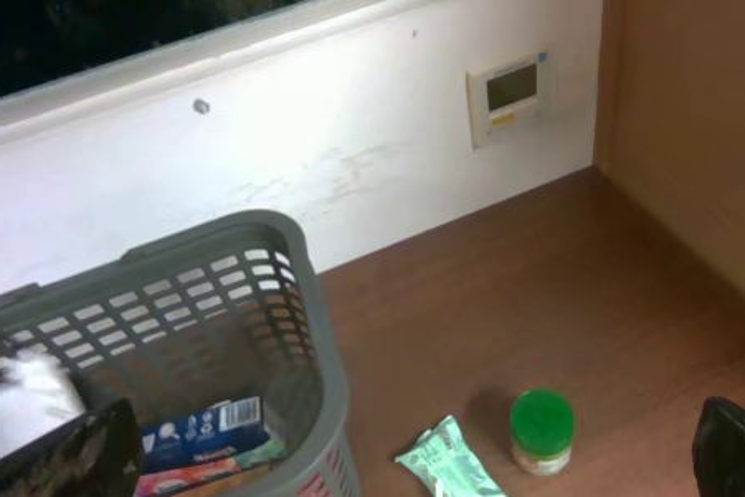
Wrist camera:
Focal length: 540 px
1. Determine the physical width of the green-lidded jar.
1. 61 mm
2. 91 mm
1.
2. Give an estimate of the overall length of the green-lidded jar.
1. 45 mm
2. 92 mm
3. 188 mm
4. 22 mm
2.
3. camera to the green-lidded jar distance pls
1. 181 mm
2. 561 mm
3. 986 mm
4. 319 mm
2.
4. Checking: how far is the basket from my camera right now?
1. 1149 mm
2. 2147 mm
3. 615 mm
4. 4010 mm
3.
